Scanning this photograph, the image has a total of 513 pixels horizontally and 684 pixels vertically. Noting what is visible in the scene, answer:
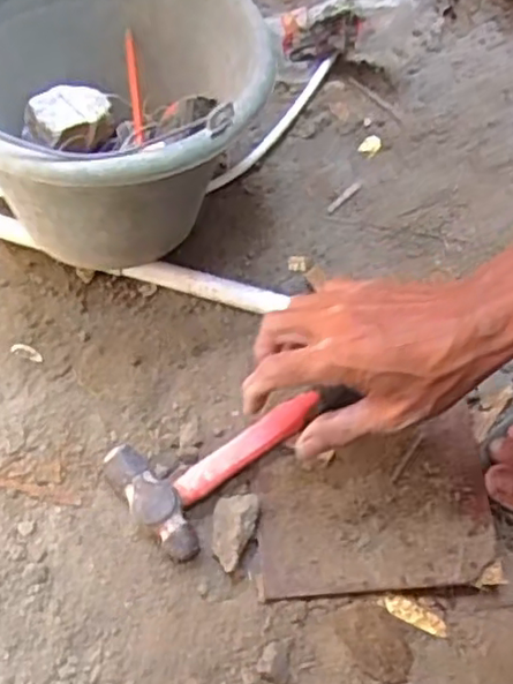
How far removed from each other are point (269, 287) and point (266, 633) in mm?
286

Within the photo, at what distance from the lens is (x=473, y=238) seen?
68.9 centimetres

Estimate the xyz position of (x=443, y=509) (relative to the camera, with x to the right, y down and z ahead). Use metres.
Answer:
(0.133, 0.122, 0.530)

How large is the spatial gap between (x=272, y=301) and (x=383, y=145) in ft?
0.698

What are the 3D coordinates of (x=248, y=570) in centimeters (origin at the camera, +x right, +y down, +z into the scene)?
(-0.7, 17.1, 53.6)

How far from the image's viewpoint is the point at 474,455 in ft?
1.864

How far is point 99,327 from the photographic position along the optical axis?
63.0cm

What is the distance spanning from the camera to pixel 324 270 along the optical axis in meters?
0.660

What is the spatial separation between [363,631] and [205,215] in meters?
0.379

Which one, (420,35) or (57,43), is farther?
(420,35)

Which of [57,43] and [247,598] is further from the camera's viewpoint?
[57,43]

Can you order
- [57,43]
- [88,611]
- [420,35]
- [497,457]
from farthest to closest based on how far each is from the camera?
[420,35] → [57,43] → [497,457] → [88,611]

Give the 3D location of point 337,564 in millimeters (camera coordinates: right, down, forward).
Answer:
(58, 163, 527)

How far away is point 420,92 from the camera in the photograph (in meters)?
0.779

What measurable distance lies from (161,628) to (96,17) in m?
0.496

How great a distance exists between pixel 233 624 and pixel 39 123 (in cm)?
42.8

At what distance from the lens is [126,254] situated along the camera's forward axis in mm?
610

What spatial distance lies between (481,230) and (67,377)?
0.392m

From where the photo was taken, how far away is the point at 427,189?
0.714 m

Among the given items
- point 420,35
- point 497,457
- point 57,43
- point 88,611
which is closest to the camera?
point 88,611

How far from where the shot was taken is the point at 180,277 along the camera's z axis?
63.8 cm

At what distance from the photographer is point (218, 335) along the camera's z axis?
2.094 ft
